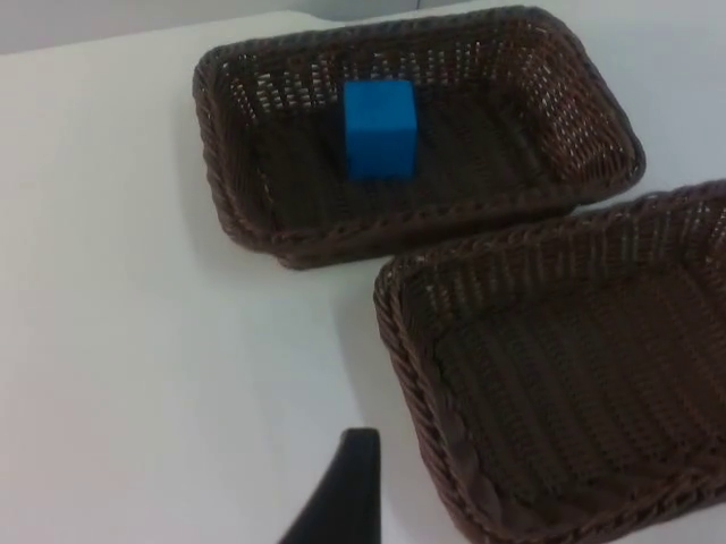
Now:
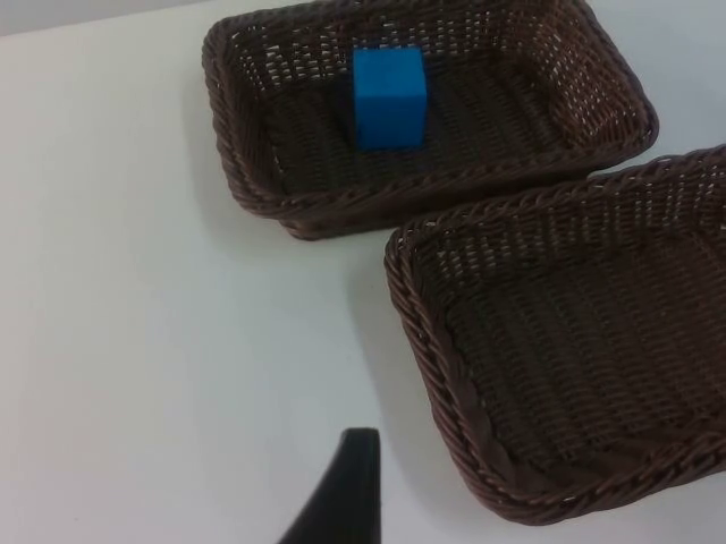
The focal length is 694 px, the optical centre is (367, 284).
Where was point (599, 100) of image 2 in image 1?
[587, 133]
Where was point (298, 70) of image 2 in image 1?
[289, 98]
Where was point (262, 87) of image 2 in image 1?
[253, 115]
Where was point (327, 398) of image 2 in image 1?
[315, 431]
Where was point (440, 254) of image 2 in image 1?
[429, 288]
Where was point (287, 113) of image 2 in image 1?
[278, 141]
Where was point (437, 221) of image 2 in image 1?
[426, 256]
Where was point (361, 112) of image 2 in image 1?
[352, 144]
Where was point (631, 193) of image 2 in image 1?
[617, 229]
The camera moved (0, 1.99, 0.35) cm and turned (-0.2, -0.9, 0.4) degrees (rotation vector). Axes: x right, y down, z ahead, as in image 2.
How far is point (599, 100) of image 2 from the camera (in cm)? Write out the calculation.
In image 1: (587, 133)
Lens distortion: small
With the camera's turn undone = (587, 133) rotated by (0.2, 0.9, -0.4) degrees = (598, 128)
Shift in y = 128 - 100 = 28 px
Pixels from centre = 128 - 284 = -156 px
Depth = (focal length * move down - pixels from centre * move ahead) / shift = (694 * 1.99 - (-156) * 0.35) / 28 = (1381.06 - (-54.6)) / 28 = 1435.66 / 28 = 51.3 cm
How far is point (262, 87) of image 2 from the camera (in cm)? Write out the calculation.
In image 1: (253, 115)
Lens distortion: small
With the camera's turn undone = (253, 115) rotated by (0.2, 0.9, -0.4) degrees = (263, 114)
Shift in y = 114 - 87 = 27 px
Pixels from centre = 114 - 284 = -170 px
Depth = (focal length * move down - pixels from centre * move ahead) / shift = (694 * 1.99 - (-170) * 0.35) / 27 = (1381.06 - (-59.5)) / 27 = 1440.56 / 27 = 53.4 cm
